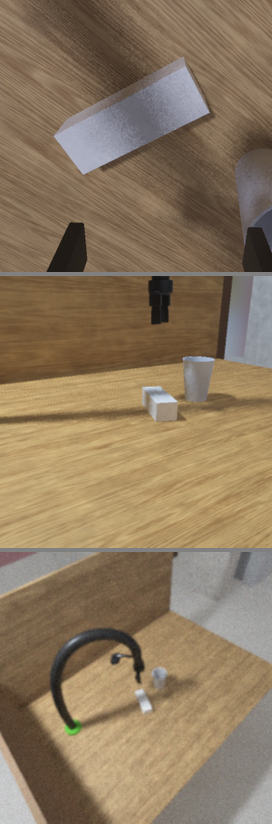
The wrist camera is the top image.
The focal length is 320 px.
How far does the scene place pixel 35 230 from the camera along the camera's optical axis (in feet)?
1.389

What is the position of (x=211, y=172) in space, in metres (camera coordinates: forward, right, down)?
(0.365, 0.088, 0.043)

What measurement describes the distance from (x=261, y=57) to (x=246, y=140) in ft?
0.303

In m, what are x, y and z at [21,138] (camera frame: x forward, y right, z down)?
(0.368, -0.126, 0.002)

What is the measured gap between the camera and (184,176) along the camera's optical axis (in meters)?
0.370

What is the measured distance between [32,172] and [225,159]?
225mm

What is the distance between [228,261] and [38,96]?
0.318 m

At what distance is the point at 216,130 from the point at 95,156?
0.133 m

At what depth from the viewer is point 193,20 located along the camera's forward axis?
298 mm

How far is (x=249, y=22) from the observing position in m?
0.293

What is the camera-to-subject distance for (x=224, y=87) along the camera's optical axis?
1.055 ft

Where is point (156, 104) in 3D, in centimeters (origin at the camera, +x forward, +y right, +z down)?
(28.9, 1.9, -2.9)

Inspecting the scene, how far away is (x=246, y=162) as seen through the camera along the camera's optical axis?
33.5 cm

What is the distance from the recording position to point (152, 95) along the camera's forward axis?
28.5 centimetres

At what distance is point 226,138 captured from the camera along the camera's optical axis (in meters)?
0.345

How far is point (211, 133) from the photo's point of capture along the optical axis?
13.56 inches
